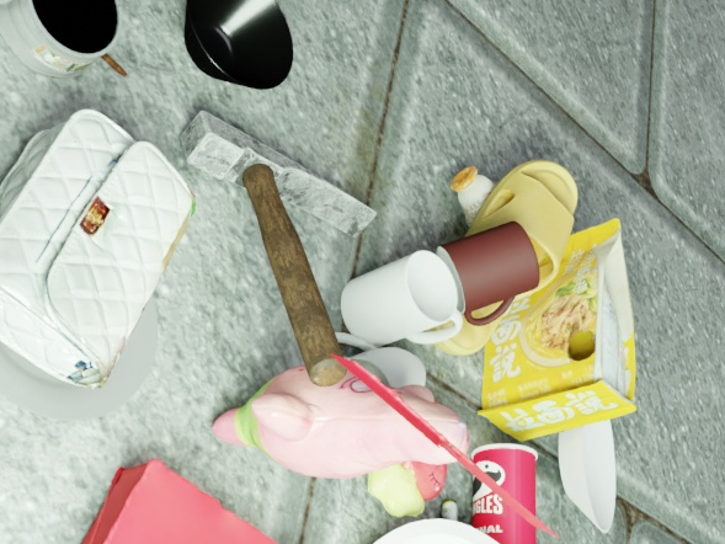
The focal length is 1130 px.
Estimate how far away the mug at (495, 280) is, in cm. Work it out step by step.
Opposite edges: (458, 288), (537, 256)
True size ≈ 8.6 cm
Size in pixels = sqrt((537 - 458)^2 + (288 - 256)^2) = 85 px
Distance = focal length * true size / size in pixels = 1130 * 8.6 / 85 = 114.3 cm
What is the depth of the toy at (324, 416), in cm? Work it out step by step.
Opposite edges: (225, 411), (468, 450)
True size ≈ 20.0 cm
Size in pixels = sqrt((468 - 225)^2 + (450 - 411)^2) = 246 px
Distance = focal length * true size / size in pixels = 1130 * 20.0 / 246 = 91.9 cm
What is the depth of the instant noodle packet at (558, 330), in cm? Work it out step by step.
Opposite edges: (574, 233), (573, 429)
True size ≈ 21.5 cm
Size in pixels = sqrt((574 - 573)^2 + (429 - 233)^2) = 196 px
Distance = focal length * true size / size in pixels = 1130 * 21.5 / 196 = 124.0 cm
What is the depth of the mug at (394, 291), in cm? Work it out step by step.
Opposite edges: (340, 298), (460, 298)
True size ≈ 12.0 cm
Size in pixels = 460 - 340 = 120 px
Distance = focal length * true size / size in pixels = 1130 * 12.0 / 120 = 113.0 cm
